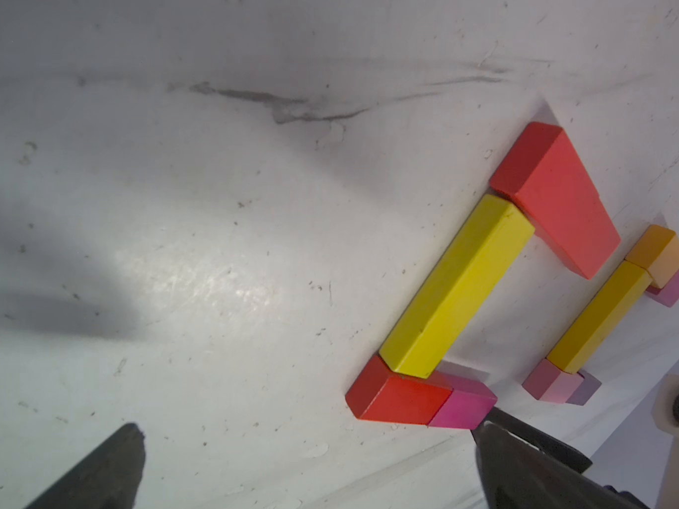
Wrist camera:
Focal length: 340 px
farthest of the lemon yellow block at (489, 242) and the golden yellow block at (657, 254) = The golden yellow block.
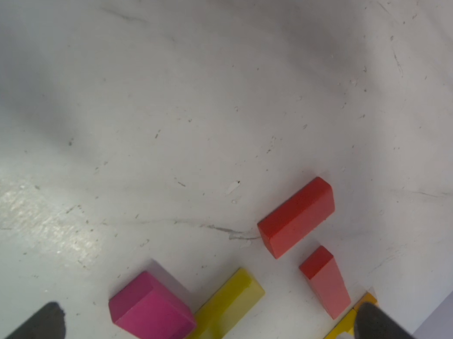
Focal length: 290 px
farthest of the red block at (287, 225) and the purple block at (148, 311) = The red block.
